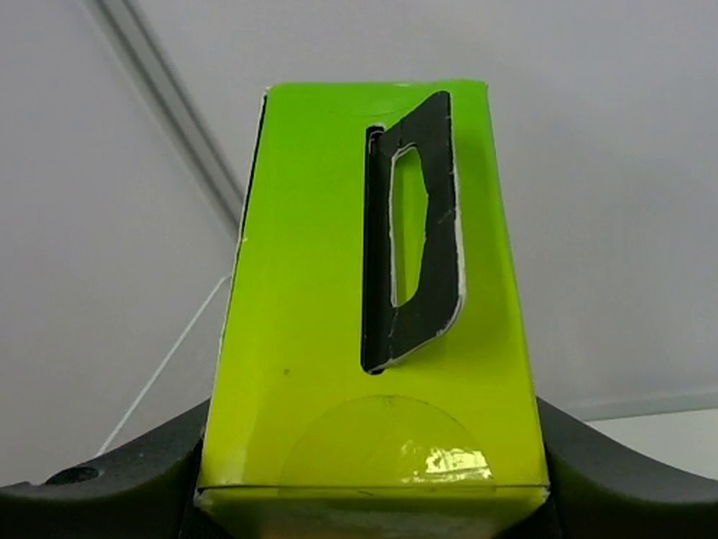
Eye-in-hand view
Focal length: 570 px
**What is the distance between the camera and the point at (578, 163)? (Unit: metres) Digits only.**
0.559

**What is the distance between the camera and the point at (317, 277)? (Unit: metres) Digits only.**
0.100

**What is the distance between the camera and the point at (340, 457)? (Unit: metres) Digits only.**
0.080

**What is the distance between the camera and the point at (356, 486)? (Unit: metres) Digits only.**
0.077

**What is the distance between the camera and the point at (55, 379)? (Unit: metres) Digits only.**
0.422

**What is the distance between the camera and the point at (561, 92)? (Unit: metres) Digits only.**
0.519

